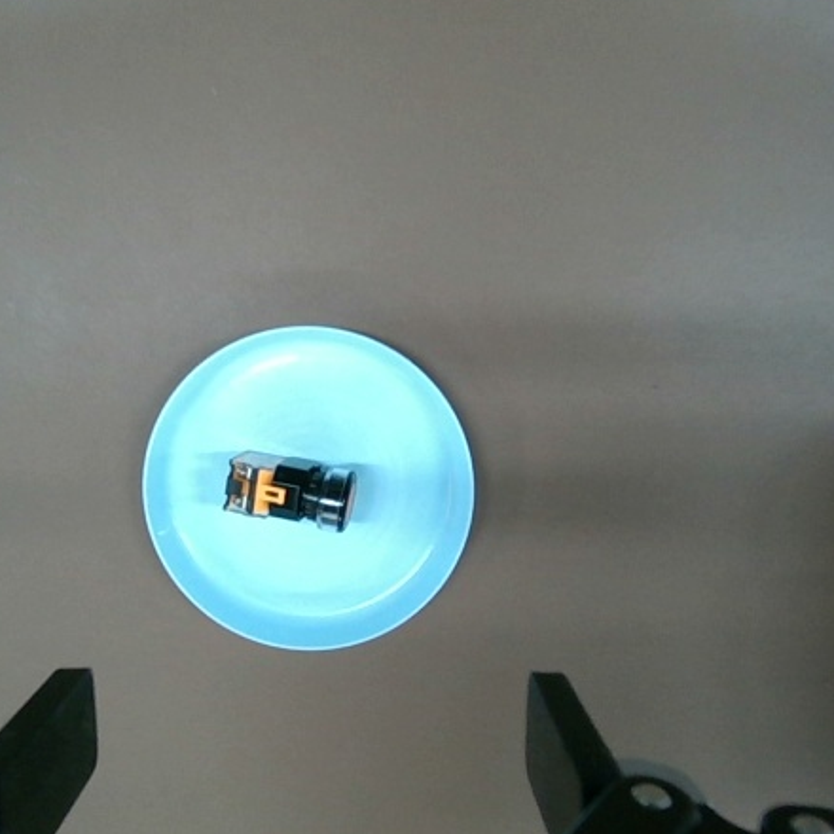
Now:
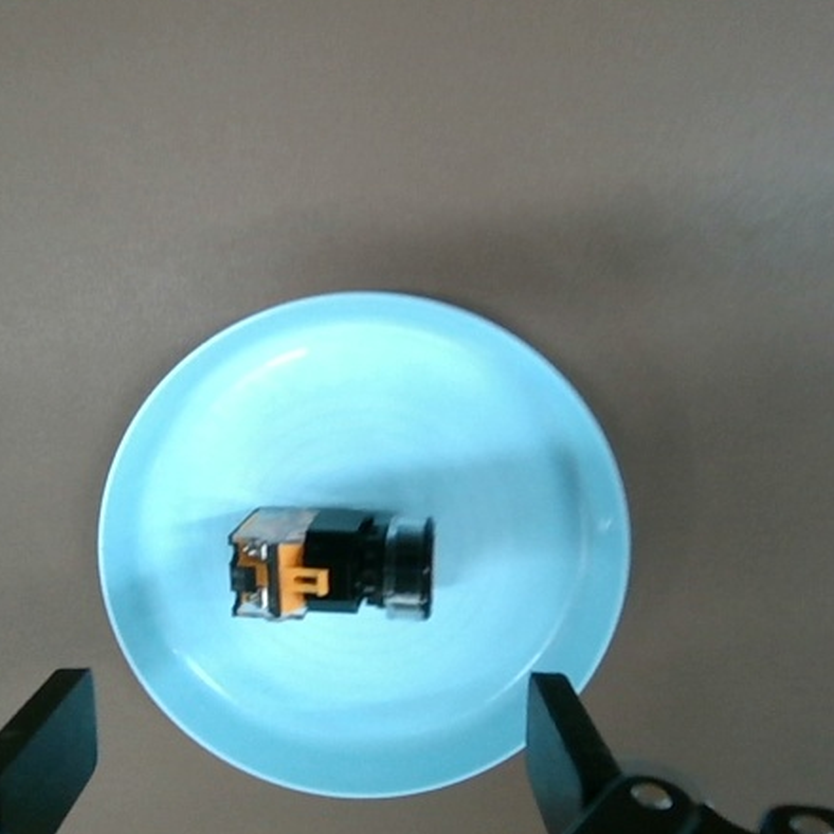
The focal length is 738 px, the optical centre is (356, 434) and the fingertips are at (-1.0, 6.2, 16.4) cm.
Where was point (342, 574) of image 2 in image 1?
[293, 493]
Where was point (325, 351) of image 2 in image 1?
[309, 360]
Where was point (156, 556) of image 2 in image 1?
[179, 471]
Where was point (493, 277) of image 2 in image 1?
[418, 334]
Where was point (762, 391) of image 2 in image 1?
[572, 433]
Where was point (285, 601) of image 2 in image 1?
[256, 505]
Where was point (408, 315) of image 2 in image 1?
[364, 348]
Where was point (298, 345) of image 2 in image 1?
[293, 353]
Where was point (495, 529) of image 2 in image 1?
[395, 490]
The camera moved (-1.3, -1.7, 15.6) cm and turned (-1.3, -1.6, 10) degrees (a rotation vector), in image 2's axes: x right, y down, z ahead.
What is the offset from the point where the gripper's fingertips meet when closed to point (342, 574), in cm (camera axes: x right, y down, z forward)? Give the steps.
Match in image 1: (293, 493)
Lens distortion: small
Corrected for the turn = (293, 493) rotated by (1.3, 1.6, -10) degrees = (323, 484)
Shift in y = 484 - 574 = -90 px
Pixels from centre = 484 - 434 = 50 px
Depth = (focal length * move down - pixels from centre * move ahead) / shift = (738 * (-1.7) - 50 * 15.6) / (-90) = (-1254.6 - 780) / (-90) = -2034.6 / (-90) = 22.6 cm
Right of the camera = (x - centre x) * depth / focal length = (342 - 356) * 22.6 / 738 = -0.4 cm
Down from the camera = (y - centre y) * depth / focal length = (574 - 434) * 22.6 / 738 = 4.3 cm
Offset = (right, down, depth) - fingertips = (-0.4, 4.3, 22.6) - (-1.0, 6.2, 16.4) = (0.6, -1.9, 6.2) cm
Between the fingers? no
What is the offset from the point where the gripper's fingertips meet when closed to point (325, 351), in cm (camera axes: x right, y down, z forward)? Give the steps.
Match in image 1: (309, 360)
Lens distortion: small, but the point shifts too little to triangulate reliably
Depth: about 25.4 cm
Right of the camera = (x - centre x) * depth / focal length = (325 - 356) * 25.4 / 738 = -1.1 cm
Down from the camera = (y - centre y) * depth / focal length = (351 - 434) * 25.4 / 738 = -2.9 cm
Offset = (right, down, depth) - fingertips = (-1.1, -2.9, 25.4) - (-1.0, 6.2, 16.4) = (-0.1, -9.1, 9.0) cm
Between the fingers? no
